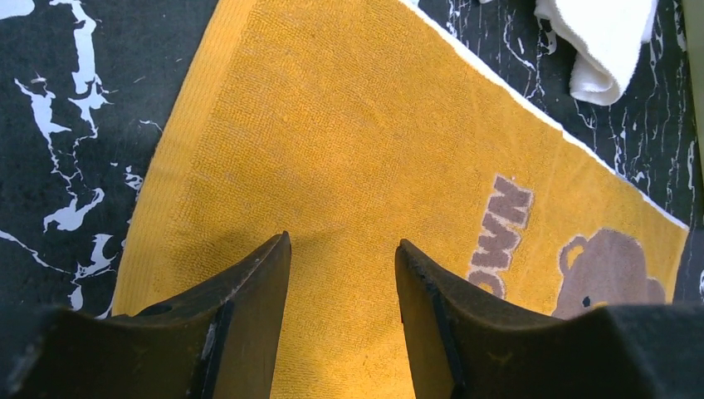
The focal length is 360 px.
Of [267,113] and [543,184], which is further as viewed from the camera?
[543,184]

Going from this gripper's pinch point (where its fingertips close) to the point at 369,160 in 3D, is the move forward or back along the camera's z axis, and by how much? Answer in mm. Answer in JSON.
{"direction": "forward", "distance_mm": 46}

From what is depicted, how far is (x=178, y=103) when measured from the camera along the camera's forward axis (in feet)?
0.495

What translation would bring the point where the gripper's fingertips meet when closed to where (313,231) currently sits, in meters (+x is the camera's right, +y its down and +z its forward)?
(-0.014, -0.004, 0.034)

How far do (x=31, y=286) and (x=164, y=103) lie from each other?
8.6 centimetres

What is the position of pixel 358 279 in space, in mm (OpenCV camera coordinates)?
(7, 42, 196)

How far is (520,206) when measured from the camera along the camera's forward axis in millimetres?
256

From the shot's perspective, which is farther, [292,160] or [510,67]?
[510,67]

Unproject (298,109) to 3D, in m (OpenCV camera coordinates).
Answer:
(-0.023, -0.046, 0.176)

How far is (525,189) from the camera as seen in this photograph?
257mm

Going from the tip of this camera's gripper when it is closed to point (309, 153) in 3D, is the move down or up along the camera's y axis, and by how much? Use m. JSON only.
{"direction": "up", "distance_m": 0.044}

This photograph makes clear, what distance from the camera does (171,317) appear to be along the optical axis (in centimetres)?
7.1

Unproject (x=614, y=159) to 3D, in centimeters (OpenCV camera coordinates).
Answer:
(23.9, -3.9, 31.5)

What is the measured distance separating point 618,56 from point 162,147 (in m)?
0.302

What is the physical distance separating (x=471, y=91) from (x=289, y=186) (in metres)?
0.135

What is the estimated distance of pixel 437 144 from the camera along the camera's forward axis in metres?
0.218

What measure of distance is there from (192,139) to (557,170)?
0.846ft

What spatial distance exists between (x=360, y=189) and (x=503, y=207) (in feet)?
0.376

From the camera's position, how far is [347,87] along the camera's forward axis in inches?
7.38

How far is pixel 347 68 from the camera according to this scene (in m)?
0.187

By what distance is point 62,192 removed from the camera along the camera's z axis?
0.444 ft

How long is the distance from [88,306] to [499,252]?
0.769 ft

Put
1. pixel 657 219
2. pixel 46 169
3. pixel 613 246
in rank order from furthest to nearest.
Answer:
1. pixel 657 219
2. pixel 613 246
3. pixel 46 169

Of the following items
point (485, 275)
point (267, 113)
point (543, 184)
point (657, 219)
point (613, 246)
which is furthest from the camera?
point (657, 219)

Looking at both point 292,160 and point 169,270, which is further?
point 292,160

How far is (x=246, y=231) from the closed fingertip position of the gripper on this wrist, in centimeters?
4.8

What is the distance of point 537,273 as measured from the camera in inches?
10.55
